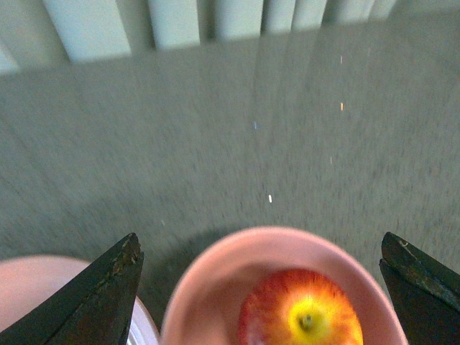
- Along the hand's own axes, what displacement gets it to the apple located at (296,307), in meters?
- You'd move 0.03 m to the right, 0.07 m down and 0.02 m forward.
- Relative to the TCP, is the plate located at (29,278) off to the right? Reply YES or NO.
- NO
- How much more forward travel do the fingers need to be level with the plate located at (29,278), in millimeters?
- Roughly 57 mm.
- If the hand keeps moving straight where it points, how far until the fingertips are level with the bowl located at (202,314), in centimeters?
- 4 cm in the pointing direction.
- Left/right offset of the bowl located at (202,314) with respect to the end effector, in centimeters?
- Roughly 3 cm to the left.
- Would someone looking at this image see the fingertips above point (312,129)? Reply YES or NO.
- NO.
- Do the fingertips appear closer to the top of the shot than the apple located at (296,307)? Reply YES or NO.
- YES.
